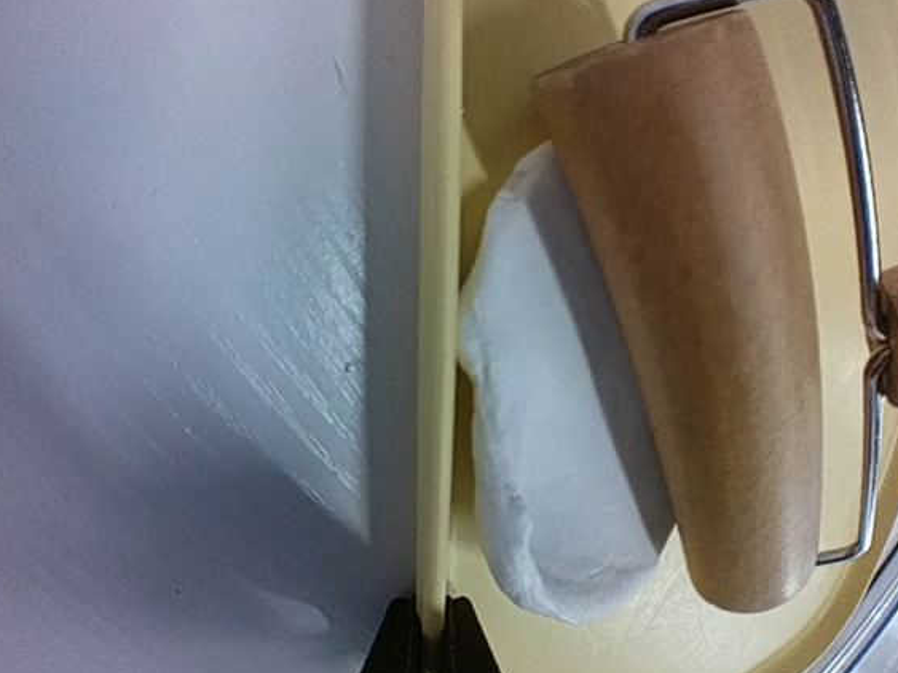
Which way should I slide the crop box to centre the yellow tray at (670, 664), left or right?
right
Which side of the image centre has room free of the roller at (664, 118), left or right?
left
